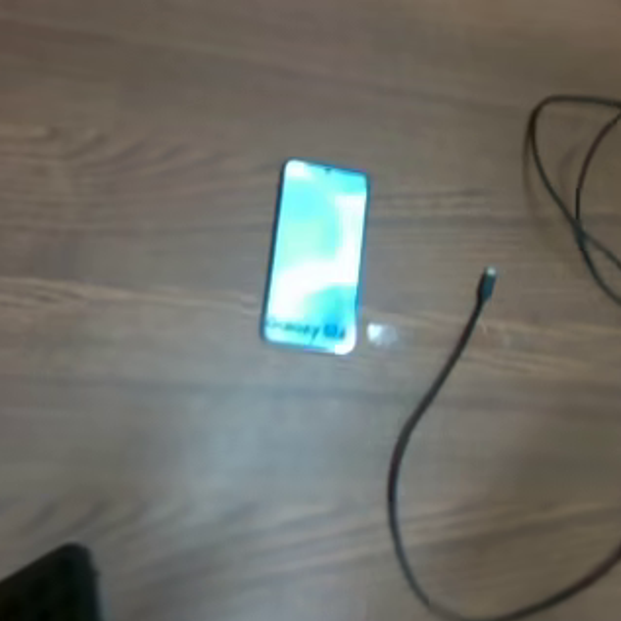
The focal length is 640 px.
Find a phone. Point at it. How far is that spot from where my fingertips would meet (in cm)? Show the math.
Where the fingertips would meet: at (362, 579), depth ≈ 9.5 cm
Phone: at (318, 255), depth ≈ 52.6 cm
Forward = object depth - fingertip depth = 52.6 - 9.5 = 43.1 cm
Right of the fingertips ≈ -4.0 cm
Down from the fingertips ≈ -11.5 cm
Straight-line distance = √(forward² + right² + down²) = √(43.1² + (-4.0)² + (-11.5)²) = 44.8 cm
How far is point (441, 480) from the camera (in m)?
0.530
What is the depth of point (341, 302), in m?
0.525
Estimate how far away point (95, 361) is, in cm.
46.8
